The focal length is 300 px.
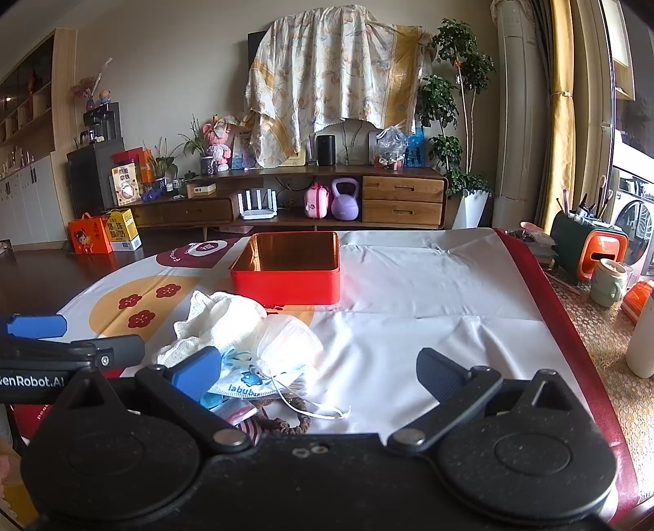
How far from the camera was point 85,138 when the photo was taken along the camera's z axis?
1.898m

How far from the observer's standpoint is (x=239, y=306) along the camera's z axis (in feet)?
1.269

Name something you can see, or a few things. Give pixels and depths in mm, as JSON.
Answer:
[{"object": "wooden cabinet", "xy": [368, 196], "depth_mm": 1784}]

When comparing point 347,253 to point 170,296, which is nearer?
point 170,296

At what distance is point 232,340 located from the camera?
1.131 ft

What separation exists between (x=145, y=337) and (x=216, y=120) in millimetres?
1972

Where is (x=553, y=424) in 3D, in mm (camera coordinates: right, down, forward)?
(54, 34, 49)

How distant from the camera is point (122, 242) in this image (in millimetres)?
2010

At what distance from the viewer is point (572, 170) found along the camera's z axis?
120.8 cm

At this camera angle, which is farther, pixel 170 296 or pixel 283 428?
pixel 170 296

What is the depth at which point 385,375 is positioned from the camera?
0.361 meters

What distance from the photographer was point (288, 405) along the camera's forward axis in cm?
30.8

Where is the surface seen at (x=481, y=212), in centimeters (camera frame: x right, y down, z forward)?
(105.7, -43.2, 177.8)

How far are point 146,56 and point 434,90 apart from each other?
223.0cm

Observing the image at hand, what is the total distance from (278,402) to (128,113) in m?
2.742

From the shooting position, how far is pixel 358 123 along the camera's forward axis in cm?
189.0

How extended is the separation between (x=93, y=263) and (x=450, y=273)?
8.033 feet
